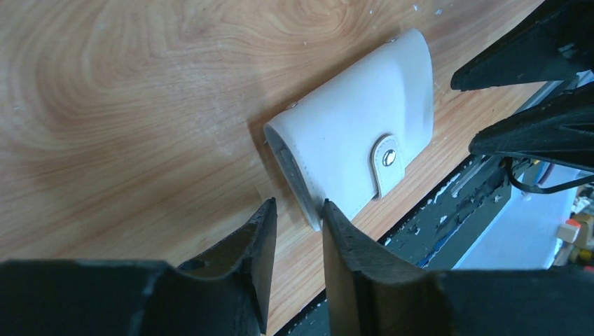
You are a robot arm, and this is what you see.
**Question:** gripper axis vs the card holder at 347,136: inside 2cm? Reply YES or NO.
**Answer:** NO.

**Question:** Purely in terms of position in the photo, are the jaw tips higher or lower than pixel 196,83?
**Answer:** Lower.

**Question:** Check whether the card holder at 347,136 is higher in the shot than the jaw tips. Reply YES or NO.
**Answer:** YES.

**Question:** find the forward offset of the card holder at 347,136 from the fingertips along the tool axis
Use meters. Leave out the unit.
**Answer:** 0.025

